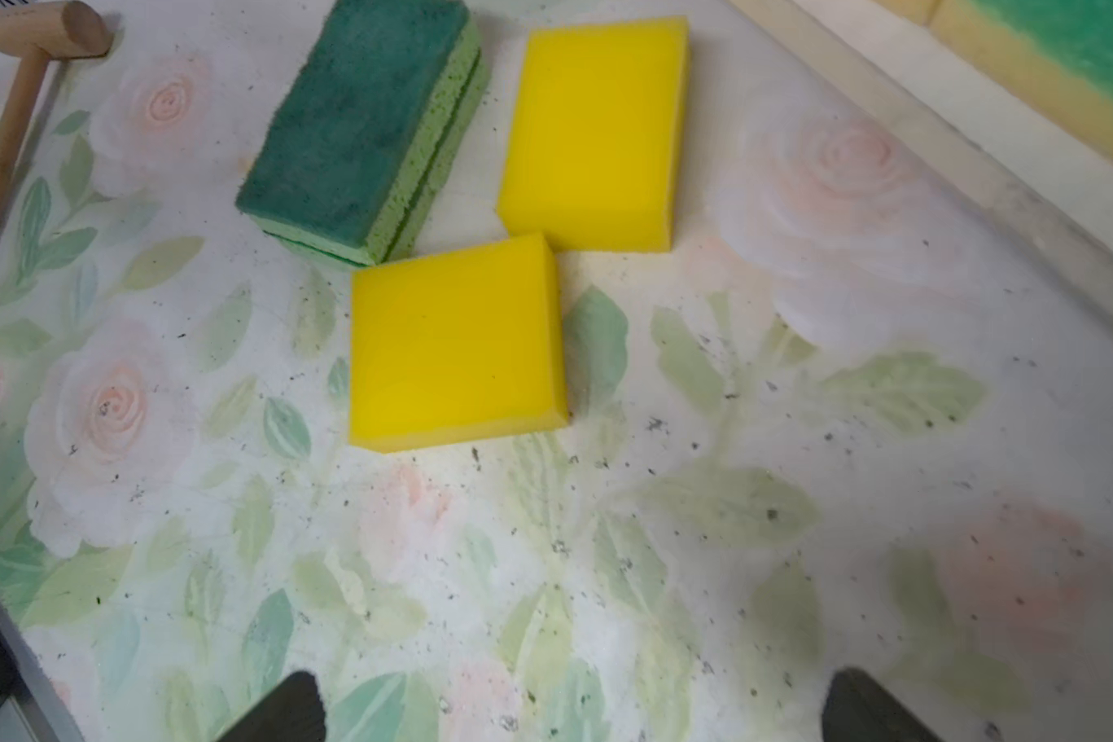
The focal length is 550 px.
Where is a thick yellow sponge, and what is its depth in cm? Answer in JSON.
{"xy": [456, 321], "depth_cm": 22.1}
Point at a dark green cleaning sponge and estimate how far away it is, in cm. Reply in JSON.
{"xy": [348, 171], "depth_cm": 23.2}
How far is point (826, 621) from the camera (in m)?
0.19
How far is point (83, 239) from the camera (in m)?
0.32
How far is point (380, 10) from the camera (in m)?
0.25
